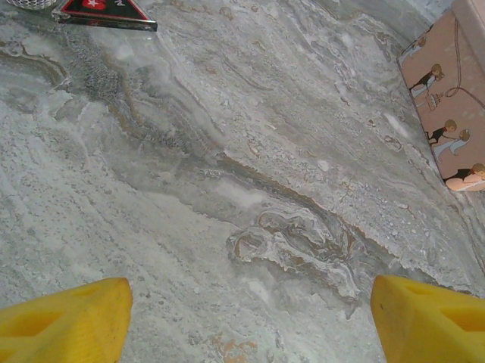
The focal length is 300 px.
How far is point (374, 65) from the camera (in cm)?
33.0
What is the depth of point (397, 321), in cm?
7.9
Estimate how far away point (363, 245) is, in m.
0.232
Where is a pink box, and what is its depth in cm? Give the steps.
Position in the image: (442, 66)
Edge pixels: (441, 17), (441, 175)
Size in pixels = 175 − 17 = 158 px
Actual size ≈ 16.1 cm
Distance from the camera = focal length × actual size ÷ size in pixels = 300 × 16.1 ÷ 158 = 30.6 cm
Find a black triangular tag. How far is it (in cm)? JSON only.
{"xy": [125, 14], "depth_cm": 22.3}
